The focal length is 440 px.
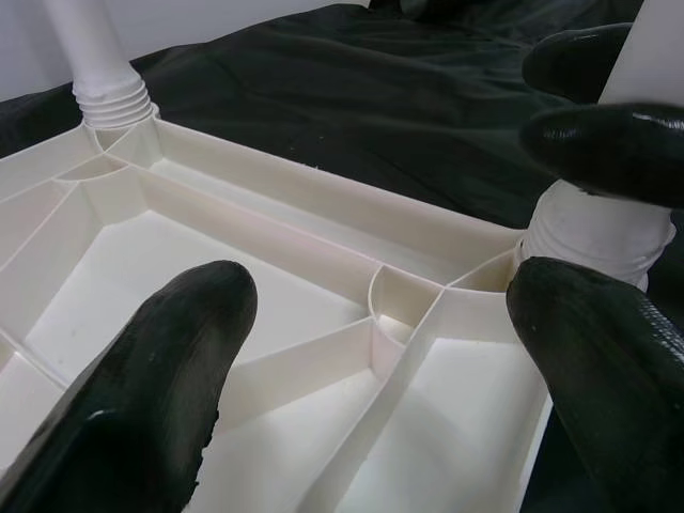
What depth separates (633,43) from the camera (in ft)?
0.44

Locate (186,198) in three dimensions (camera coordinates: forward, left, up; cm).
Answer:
(25.0, 9.3, 3.3)

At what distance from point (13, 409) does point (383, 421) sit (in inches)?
5.29

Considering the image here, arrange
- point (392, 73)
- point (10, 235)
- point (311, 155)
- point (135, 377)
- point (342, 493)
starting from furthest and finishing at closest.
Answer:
point (392, 73)
point (311, 155)
point (10, 235)
point (342, 493)
point (135, 377)

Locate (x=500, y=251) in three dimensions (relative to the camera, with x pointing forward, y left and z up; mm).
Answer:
(203, -72, 2)

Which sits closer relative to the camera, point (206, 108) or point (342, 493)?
point (342, 493)

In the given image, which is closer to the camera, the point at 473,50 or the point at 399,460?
the point at 399,460

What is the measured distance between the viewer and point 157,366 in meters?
0.06

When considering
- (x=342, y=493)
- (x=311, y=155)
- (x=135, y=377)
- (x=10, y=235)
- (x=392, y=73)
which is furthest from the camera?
(x=392, y=73)

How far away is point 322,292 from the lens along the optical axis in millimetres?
212

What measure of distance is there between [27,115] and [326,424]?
35.4 centimetres

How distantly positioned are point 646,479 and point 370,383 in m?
0.12

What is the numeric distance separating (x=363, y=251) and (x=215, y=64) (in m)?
0.30

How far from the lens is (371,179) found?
11.28 inches

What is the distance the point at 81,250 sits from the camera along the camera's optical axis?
0.760ft

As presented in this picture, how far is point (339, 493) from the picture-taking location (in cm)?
13.8

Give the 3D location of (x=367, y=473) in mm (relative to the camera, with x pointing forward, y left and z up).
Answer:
(145, -7, -74)

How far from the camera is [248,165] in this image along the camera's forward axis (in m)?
0.26

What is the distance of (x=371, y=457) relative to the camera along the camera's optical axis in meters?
0.15

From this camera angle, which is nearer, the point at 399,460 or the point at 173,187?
the point at 399,460

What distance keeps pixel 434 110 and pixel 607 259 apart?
0.24 m

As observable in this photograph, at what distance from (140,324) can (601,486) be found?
7.8 cm

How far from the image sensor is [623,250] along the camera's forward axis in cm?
16.2
